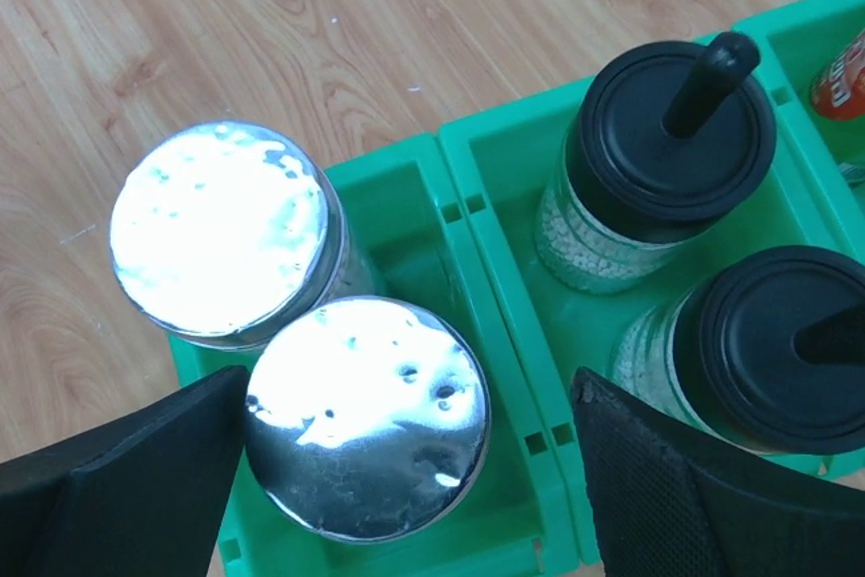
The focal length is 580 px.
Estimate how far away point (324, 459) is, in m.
0.125
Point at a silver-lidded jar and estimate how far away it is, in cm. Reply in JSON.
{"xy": [235, 251], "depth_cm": 13.7}
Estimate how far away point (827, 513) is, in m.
0.050
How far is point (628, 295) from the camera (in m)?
0.280
